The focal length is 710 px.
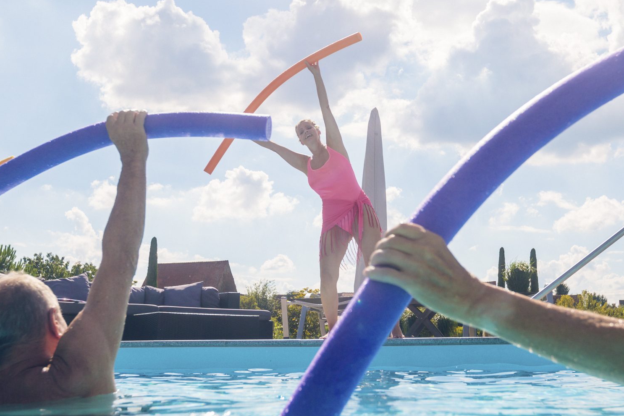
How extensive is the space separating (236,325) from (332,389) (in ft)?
32.7

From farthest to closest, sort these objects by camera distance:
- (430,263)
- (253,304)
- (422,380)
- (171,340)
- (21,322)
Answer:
(253,304) → (171,340) → (422,380) → (21,322) → (430,263)

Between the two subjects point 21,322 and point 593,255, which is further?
point 593,255

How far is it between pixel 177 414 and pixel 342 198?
4495 millimetres

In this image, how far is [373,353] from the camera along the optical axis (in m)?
2.01

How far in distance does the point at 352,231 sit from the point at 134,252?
4733 millimetres

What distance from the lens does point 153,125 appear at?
312 centimetres

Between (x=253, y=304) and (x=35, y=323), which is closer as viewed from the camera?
(x=35, y=323)

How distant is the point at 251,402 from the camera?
3.77 m

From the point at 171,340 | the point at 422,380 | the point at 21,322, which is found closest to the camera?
the point at 21,322

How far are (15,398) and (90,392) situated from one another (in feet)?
0.96

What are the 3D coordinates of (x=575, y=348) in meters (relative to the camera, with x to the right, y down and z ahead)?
(0.54, 0.29, 1.45)

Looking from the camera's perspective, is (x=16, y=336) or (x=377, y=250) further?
(x=16, y=336)

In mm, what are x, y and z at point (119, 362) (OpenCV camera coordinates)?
(-2058, 1650, 7786)

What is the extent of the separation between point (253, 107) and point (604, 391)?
4.32m

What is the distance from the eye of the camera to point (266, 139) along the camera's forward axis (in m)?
3.09

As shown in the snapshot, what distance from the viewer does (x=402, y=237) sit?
4.76 feet

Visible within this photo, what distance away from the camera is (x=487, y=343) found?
7.73m

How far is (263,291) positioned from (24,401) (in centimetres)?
3710

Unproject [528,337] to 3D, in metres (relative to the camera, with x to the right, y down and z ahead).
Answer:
(0.44, 0.26, 1.43)

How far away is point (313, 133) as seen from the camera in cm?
744

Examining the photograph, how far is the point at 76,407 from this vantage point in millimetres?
2924

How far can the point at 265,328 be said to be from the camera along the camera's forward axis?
1234cm
